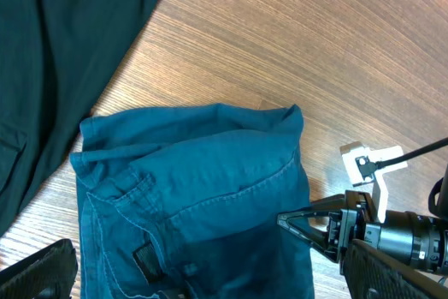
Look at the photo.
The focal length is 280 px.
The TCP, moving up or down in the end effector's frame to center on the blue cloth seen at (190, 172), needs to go 77 millimetres down.
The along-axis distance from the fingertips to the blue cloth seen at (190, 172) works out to 190 millimetres.
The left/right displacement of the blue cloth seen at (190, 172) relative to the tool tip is 24 millimetres left.
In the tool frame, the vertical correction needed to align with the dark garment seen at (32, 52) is 45 millimetres up.
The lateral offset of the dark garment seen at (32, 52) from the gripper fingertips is 165 millimetres left.
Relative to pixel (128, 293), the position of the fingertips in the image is higher.
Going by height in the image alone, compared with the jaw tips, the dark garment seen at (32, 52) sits higher.
